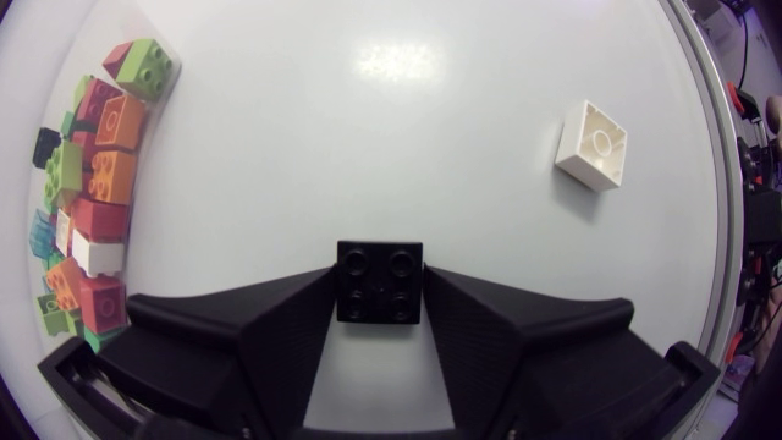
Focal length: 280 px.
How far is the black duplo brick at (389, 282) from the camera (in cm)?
9.9
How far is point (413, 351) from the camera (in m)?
0.11
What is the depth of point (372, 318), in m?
0.09
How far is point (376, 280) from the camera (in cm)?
9.4
